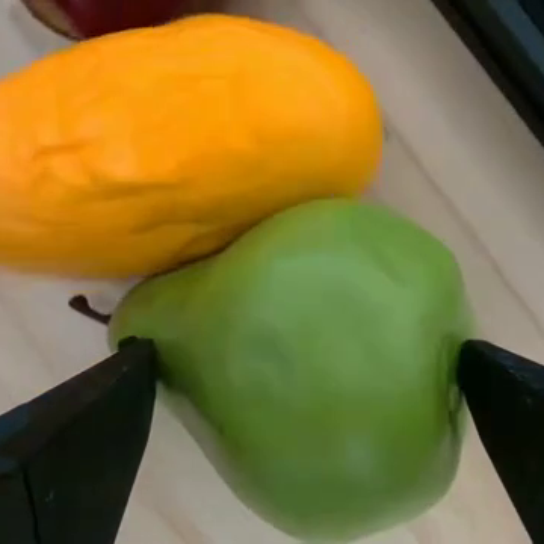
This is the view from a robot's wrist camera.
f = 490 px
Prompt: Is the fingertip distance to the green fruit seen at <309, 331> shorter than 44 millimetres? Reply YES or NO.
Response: YES

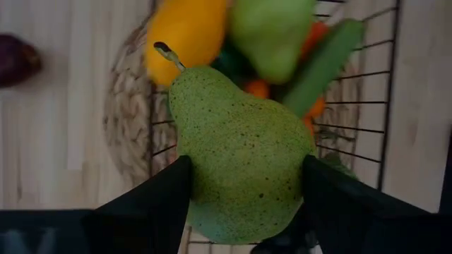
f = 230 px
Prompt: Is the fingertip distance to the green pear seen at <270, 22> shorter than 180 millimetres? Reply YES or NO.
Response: YES

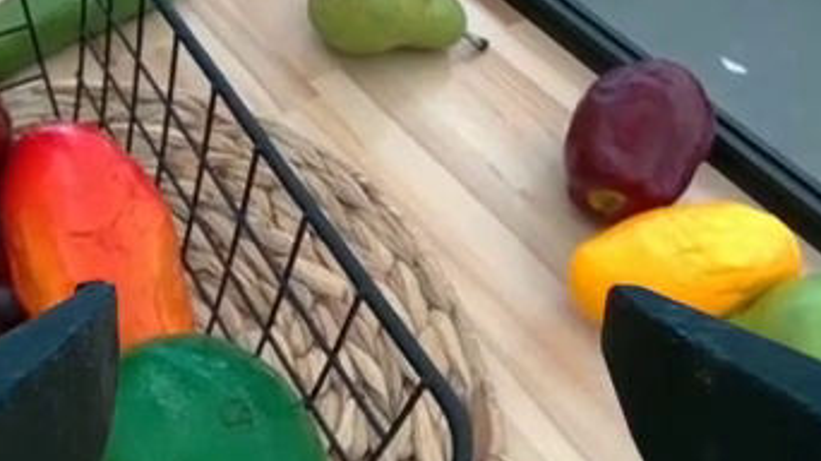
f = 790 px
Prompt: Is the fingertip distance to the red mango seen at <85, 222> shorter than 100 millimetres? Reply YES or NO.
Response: NO

